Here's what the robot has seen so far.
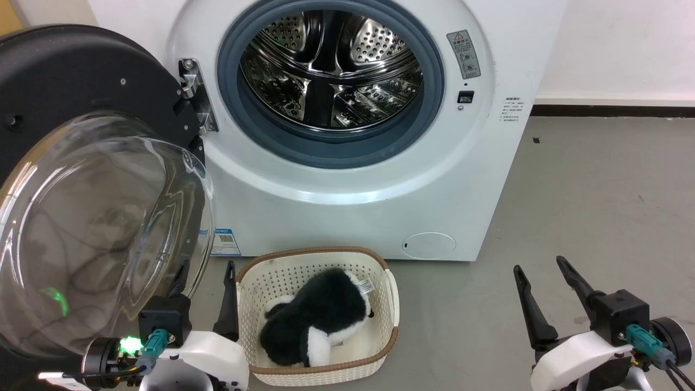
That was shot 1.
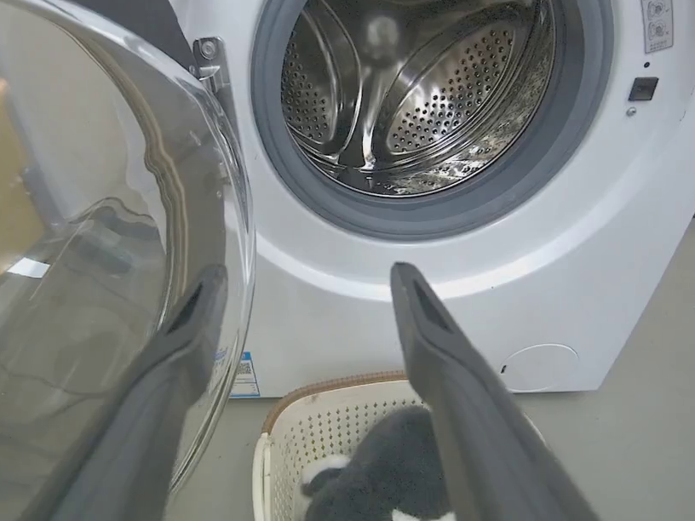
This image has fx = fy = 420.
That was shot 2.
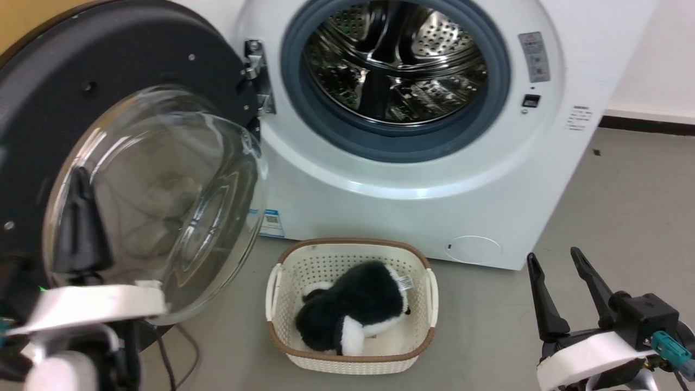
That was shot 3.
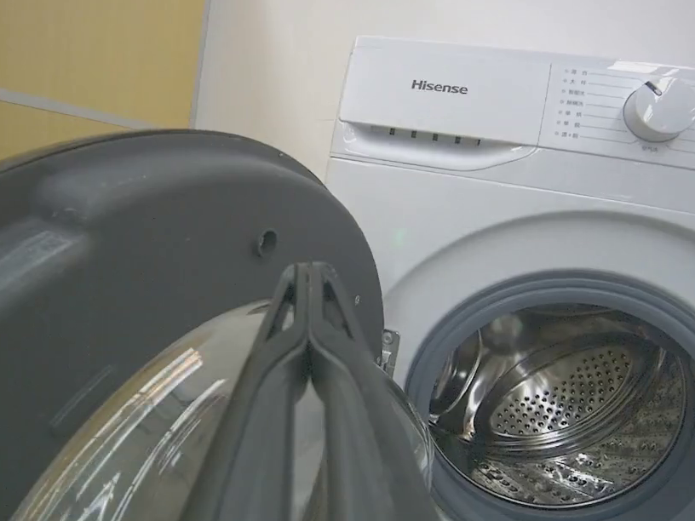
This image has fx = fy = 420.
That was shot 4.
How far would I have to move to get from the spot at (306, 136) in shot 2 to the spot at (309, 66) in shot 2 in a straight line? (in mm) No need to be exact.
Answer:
About 126 millimetres
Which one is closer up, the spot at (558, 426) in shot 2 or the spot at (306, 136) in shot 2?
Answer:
The spot at (558, 426) in shot 2
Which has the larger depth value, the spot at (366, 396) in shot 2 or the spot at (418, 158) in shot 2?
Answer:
The spot at (418, 158) in shot 2
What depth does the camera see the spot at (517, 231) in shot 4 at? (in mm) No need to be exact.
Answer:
About 433 millimetres
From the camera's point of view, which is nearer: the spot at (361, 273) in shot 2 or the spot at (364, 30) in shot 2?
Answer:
The spot at (361, 273) in shot 2
